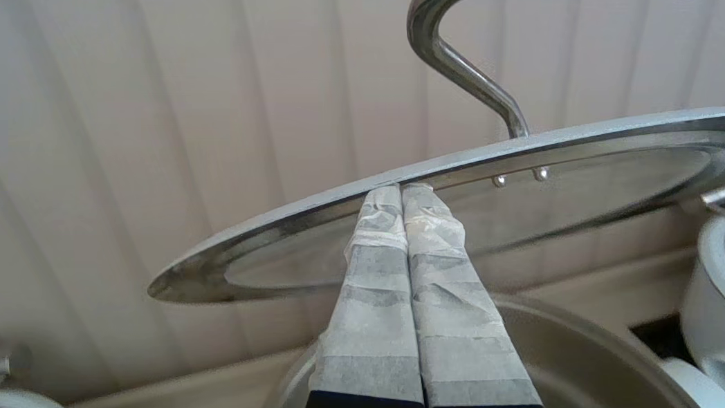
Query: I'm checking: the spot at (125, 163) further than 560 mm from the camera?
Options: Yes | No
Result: No
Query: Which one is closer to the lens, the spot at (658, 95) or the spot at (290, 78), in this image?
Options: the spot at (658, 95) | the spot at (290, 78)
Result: the spot at (290, 78)
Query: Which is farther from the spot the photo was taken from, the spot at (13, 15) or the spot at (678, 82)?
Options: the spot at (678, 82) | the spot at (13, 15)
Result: the spot at (678, 82)
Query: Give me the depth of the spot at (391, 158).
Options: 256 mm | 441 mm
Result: 441 mm
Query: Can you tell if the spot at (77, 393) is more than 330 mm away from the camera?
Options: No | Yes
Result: Yes
